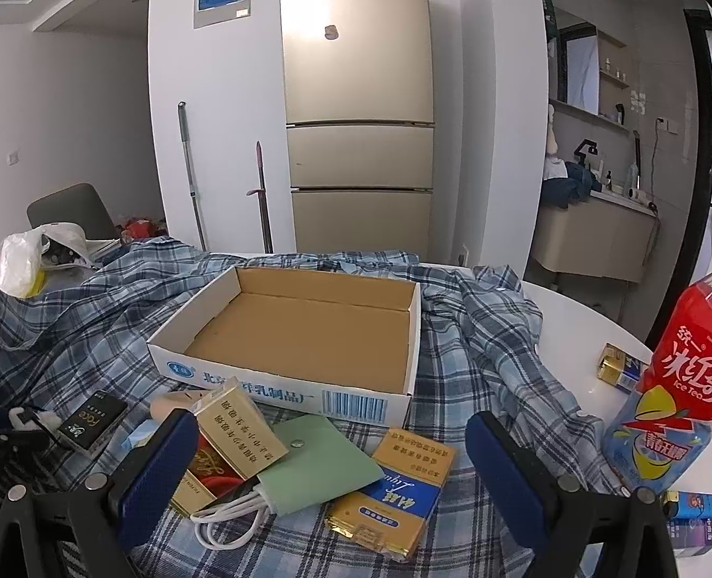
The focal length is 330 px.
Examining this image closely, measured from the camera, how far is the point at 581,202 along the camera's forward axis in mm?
1143

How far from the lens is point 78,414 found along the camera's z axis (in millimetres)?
198

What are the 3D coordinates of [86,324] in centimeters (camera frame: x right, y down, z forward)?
(-35.2, 3.8, 32.0)

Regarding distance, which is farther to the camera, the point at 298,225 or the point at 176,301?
the point at 298,225

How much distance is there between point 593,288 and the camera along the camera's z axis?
1.798m

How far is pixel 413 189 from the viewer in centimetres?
116.5

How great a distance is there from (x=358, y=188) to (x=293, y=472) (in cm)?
111.0

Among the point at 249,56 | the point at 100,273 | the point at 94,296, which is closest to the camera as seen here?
the point at 94,296

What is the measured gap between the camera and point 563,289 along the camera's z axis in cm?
181.0

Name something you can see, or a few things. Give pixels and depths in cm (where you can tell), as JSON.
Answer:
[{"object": "blue-and-gold packet", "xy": [395, 496], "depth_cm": 17.1}, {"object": "green pouch", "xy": [325, 459], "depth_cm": 19.0}, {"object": "white cable", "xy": [229, 523]}, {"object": "red iced tea bottle", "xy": [688, 384]}]

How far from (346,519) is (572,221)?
1.485 meters

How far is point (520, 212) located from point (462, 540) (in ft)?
4.414

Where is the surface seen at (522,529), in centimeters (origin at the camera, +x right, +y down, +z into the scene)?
(4.5, 5.9, 5.9)

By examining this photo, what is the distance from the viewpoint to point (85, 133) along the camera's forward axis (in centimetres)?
191.1

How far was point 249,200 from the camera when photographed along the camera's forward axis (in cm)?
169.8

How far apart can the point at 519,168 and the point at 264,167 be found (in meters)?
1.234

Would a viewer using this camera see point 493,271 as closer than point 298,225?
Yes

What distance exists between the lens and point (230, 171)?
5.311 ft
